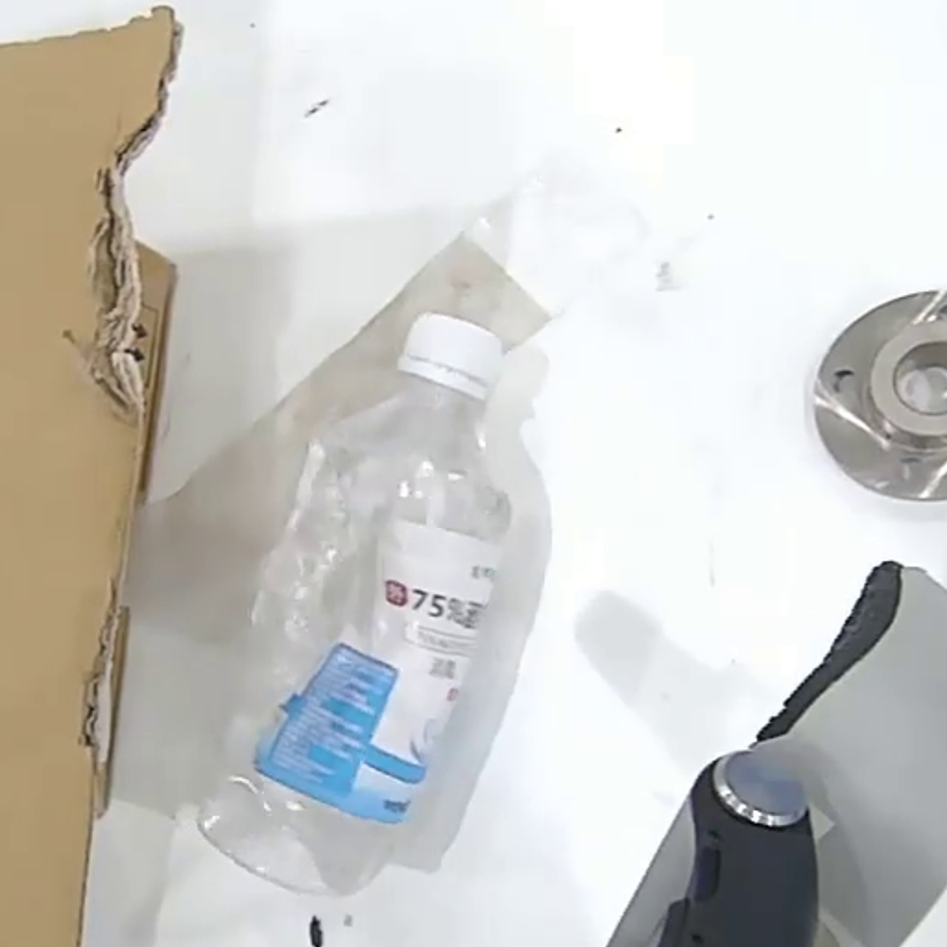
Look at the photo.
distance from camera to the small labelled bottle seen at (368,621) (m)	0.274
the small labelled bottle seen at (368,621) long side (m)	0.211
